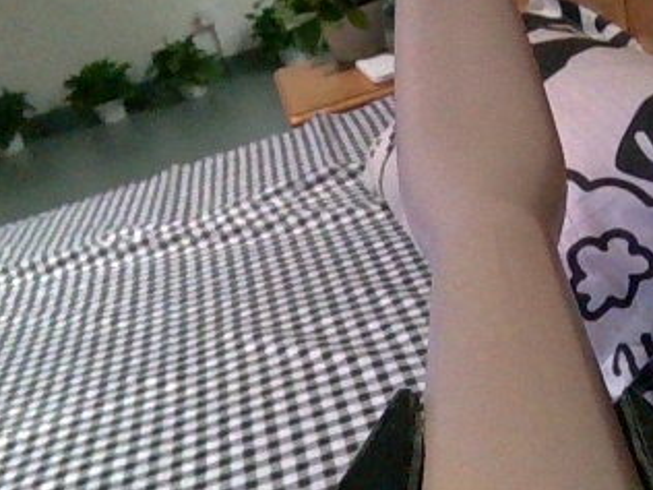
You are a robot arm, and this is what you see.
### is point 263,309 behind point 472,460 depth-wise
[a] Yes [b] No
[a] Yes

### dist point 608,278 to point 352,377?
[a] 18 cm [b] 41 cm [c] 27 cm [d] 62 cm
[c] 27 cm

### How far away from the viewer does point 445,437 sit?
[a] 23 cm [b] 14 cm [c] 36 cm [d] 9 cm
[d] 9 cm

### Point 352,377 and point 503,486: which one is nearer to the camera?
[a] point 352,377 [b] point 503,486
[b] point 503,486

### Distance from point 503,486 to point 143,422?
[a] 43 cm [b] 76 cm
[b] 76 cm

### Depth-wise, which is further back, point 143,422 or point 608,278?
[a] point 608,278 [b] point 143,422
[b] point 143,422

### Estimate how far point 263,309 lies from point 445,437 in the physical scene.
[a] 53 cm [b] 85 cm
[b] 85 cm

